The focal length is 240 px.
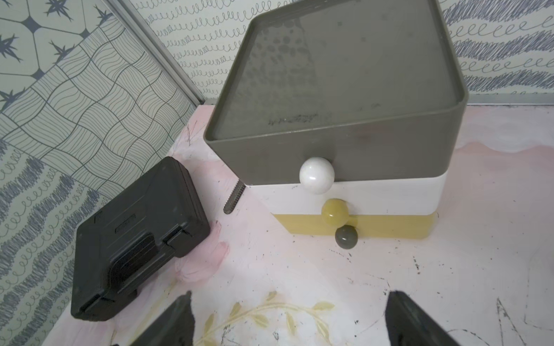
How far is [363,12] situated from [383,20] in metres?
0.029

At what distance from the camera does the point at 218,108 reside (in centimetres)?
23.5

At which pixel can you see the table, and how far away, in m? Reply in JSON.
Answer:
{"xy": [521, 220], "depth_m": 0.264}

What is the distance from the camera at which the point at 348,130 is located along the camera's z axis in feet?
0.527

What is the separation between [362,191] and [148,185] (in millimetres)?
413

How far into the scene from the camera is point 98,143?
0.541 metres

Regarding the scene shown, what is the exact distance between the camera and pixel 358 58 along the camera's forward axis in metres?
0.201

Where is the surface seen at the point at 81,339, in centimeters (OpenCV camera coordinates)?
(-33.6, 26.9, 43.0)

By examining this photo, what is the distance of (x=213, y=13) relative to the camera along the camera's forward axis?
46.8cm

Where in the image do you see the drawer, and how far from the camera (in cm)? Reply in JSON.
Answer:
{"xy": [337, 140], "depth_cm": 17.2}

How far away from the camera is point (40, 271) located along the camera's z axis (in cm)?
48.6

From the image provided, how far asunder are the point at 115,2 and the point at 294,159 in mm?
568

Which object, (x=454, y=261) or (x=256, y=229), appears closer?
(x=454, y=261)

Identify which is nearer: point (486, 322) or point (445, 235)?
point (486, 322)

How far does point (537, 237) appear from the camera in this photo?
251mm

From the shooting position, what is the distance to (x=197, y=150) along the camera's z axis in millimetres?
579

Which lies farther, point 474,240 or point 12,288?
point 12,288

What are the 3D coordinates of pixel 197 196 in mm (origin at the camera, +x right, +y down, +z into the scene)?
(-155, 42, 474)
